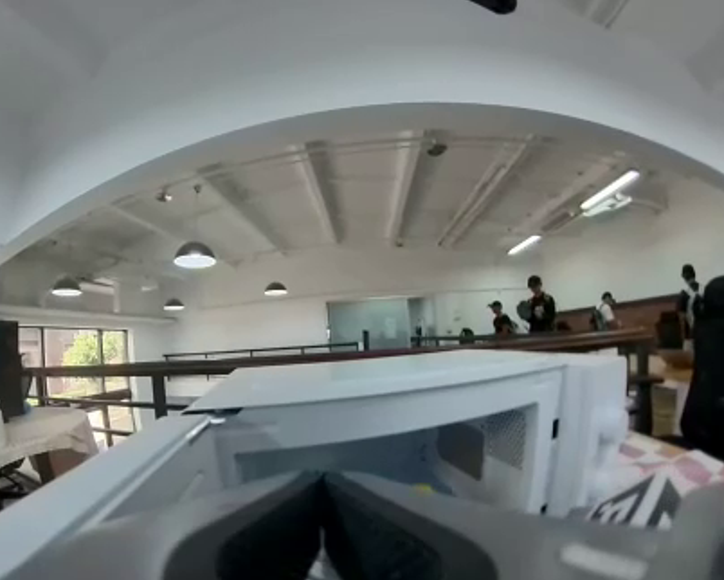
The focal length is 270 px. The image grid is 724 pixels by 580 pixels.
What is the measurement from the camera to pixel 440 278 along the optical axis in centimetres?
556.0

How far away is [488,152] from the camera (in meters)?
3.398

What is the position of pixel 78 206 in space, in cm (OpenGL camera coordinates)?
(-196.5, 71.9, -132.2)

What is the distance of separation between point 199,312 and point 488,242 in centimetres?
619.0

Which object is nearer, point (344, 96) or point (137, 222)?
point (344, 96)

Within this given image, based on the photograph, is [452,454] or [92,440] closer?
[452,454]

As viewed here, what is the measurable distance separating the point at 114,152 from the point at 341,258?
171.92 inches

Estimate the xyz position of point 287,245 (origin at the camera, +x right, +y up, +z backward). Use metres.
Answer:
(-1.413, 0.879, -5.135)

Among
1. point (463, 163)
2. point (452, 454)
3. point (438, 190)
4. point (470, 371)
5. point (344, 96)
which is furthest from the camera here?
point (438, 190)

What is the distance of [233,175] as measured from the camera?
326.3 centimetres

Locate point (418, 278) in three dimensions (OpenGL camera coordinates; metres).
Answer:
(1.132, 0.243, -5.534)

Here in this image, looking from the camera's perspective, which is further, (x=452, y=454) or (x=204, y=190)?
(x=204, y=190)

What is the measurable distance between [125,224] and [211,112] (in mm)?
3309

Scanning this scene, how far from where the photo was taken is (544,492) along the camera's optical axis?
0.225 meters

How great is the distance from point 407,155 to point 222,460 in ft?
12.449

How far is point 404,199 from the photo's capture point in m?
4.348

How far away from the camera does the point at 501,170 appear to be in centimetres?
367.5

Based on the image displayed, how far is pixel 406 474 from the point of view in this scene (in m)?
0.397

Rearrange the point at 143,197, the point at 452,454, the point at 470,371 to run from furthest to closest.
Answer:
the point at 143,197 > the point at 452,454 > the point at 470,371

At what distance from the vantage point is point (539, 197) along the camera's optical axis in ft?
14.121

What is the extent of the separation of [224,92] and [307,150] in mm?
1809

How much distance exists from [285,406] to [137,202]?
422.7 centimetres

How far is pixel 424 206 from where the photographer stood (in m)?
4.676
